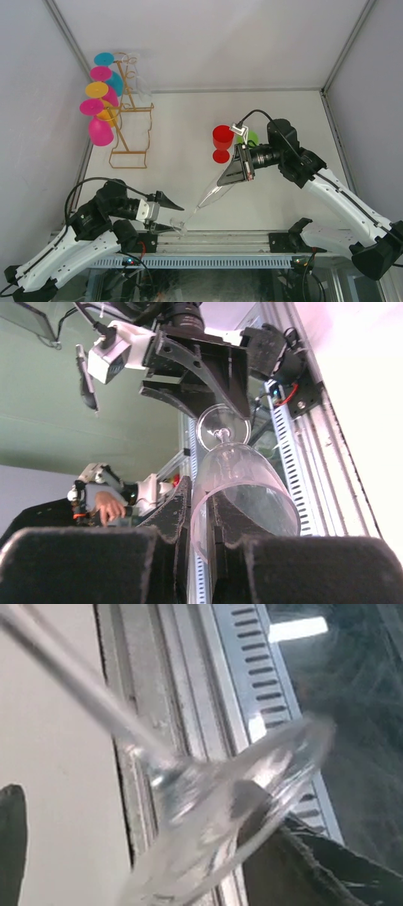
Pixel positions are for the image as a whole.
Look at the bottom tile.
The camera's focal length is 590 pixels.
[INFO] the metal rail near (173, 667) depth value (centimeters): 43
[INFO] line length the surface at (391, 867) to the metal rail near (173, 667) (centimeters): 20
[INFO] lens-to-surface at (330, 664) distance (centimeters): 43
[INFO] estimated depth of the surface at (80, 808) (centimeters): 38
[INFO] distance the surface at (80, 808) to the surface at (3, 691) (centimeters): 11
